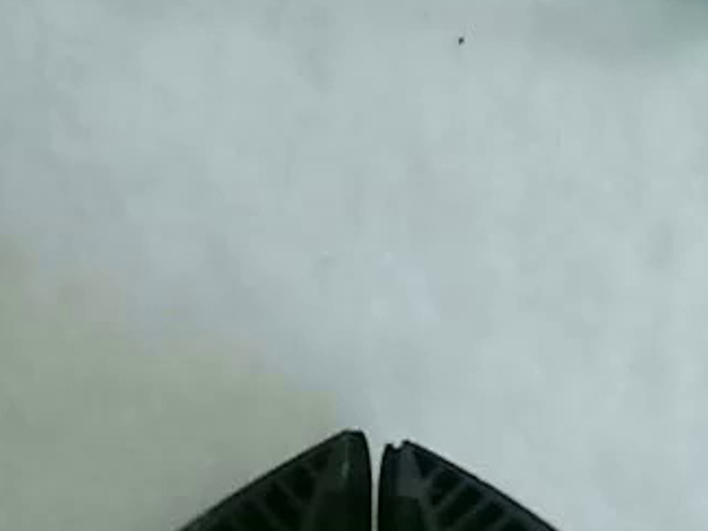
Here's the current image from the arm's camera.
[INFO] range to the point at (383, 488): 0.128 metres
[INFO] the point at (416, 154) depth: 0.157 metres
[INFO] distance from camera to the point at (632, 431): 0.152 metres
